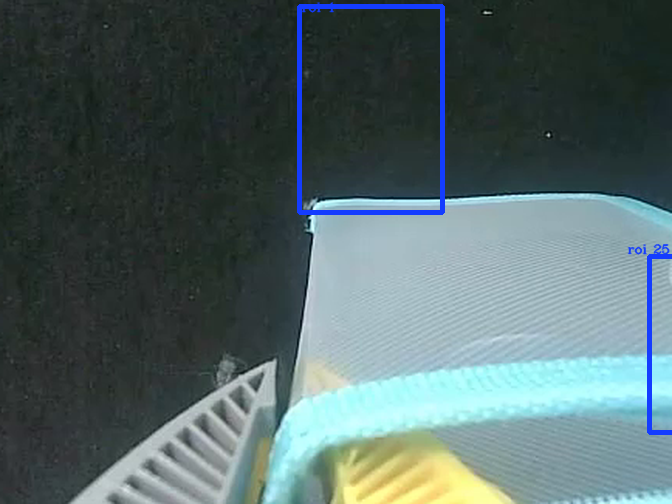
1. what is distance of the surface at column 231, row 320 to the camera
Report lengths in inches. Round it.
12 inches.
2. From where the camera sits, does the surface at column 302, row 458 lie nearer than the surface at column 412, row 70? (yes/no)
Yes.
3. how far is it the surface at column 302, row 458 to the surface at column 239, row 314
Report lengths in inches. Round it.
8 inches.
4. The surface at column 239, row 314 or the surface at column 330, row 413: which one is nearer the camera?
The surface at column 330, row 413.
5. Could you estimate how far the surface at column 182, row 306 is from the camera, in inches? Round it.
12 inches.
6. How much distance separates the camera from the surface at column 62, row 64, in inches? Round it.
12 inches.
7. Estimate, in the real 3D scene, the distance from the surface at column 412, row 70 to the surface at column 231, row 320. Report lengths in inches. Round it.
5 inches.
